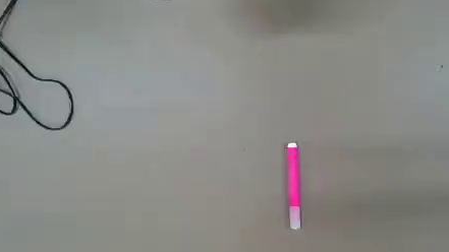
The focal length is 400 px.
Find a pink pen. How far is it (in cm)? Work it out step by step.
Location: (293, 184)
Edges: (292, 142), (295, 229)
Size in pixels = sqrt((295 - 292)^2 + (229 - 142)^2) = 87 px
True size: about 13.4 cm
Distance = focal length * true size / size in pixels = 400 * 13.4 / 87 = 61.6 cm
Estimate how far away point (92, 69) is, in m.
0.597
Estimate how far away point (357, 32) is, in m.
0.582
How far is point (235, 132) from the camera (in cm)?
60.4
